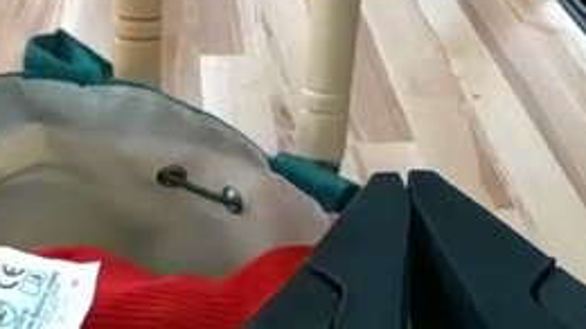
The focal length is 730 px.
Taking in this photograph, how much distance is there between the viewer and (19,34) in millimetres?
529

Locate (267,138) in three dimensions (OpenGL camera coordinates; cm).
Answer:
(-1.6, 1.7, -46.2)

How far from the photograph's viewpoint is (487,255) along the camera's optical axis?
0.077 metres

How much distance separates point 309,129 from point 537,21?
0.421 metres

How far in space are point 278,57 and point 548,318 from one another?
18.79 inches

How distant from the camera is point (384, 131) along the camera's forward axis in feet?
1.564

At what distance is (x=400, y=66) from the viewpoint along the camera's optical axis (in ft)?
1.757

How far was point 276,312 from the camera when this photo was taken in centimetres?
6.7

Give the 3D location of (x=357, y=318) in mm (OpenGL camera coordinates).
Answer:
(6, -13, -65)

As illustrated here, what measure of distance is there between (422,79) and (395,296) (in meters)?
0.469

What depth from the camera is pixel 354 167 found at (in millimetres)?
448

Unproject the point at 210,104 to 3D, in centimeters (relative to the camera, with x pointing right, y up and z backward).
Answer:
(-5.3, 4.0, -48.3)

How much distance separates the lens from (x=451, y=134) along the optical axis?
0.480m

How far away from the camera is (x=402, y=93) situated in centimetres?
50.9

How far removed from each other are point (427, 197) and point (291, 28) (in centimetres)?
48.0

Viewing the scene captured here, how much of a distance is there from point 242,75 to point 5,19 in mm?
185

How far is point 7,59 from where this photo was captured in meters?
0.504
